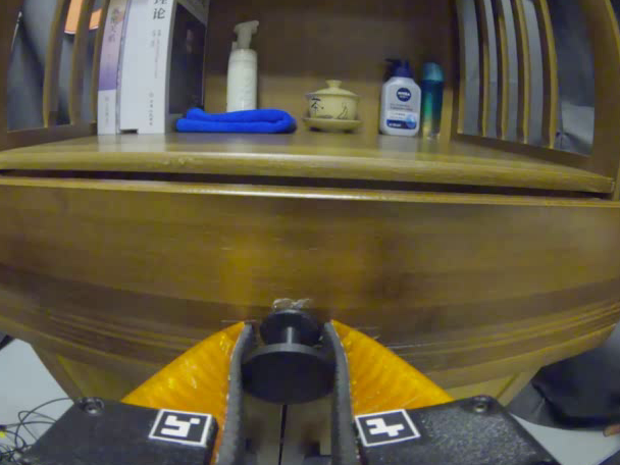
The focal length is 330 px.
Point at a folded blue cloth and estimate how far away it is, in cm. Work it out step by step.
Position in the image: (236, 121)
Endpoints: (177, 120), (294, 121)
Apparent size = √((294 − 177)² + (121 − 120)²) = 117 px
True size ≈ 13.8 cm
Depth = focal length × true size ÷ apparent size = 330 × 13.8 ÷ 117 = 38.9 cm
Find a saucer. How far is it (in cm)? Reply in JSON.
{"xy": [332, 125], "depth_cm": 43.5}
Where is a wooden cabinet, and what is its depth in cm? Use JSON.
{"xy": [295, 253], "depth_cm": 13.6}
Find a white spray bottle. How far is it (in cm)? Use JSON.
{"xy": [241, 68], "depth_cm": 44.5}
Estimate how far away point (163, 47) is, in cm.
32.6
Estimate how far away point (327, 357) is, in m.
0.10
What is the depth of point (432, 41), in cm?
46.6
